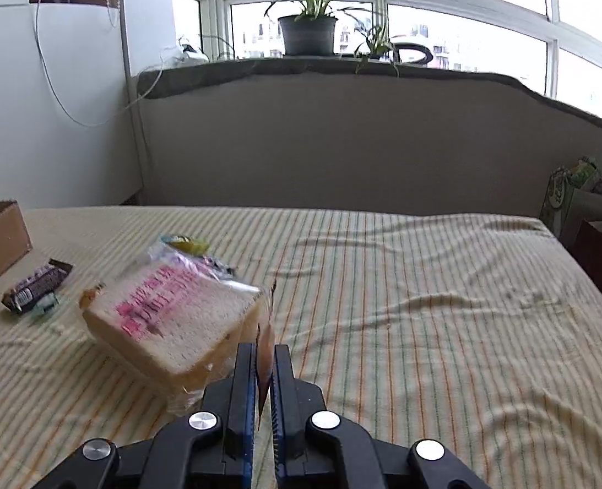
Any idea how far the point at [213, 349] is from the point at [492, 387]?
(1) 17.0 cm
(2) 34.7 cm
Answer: (1) 17.0 cm
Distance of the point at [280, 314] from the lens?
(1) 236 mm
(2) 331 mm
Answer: (1) 236 mm
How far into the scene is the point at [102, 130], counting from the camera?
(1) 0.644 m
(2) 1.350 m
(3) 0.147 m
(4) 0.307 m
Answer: (1) 0.644 m
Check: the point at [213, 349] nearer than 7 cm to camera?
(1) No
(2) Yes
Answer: (1) No
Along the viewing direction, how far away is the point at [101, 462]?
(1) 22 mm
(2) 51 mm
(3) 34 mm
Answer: (2) 51 mm
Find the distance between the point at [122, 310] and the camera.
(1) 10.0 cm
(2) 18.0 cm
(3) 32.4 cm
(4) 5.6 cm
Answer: (2) 18.0 cm
